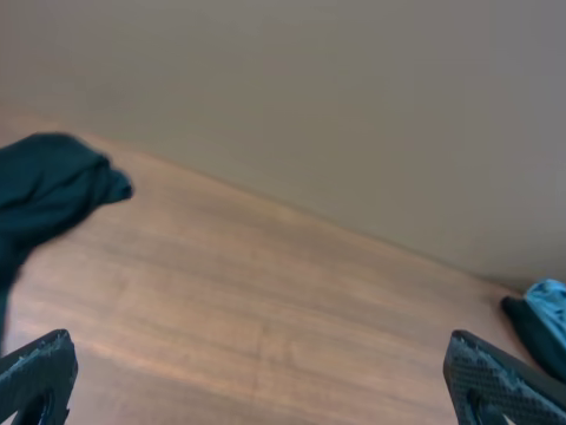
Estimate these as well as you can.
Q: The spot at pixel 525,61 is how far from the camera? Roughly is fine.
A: It's about 0.54 m away.
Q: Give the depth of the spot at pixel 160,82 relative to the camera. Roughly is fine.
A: 0.57 m from the camera.
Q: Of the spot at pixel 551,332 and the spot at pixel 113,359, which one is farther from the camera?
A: The spot at pixel 551,332 is more distant.
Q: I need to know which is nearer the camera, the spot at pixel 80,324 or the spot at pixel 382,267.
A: The spot at pixel 80,324 sits closer.
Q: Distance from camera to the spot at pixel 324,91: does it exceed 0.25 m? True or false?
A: true
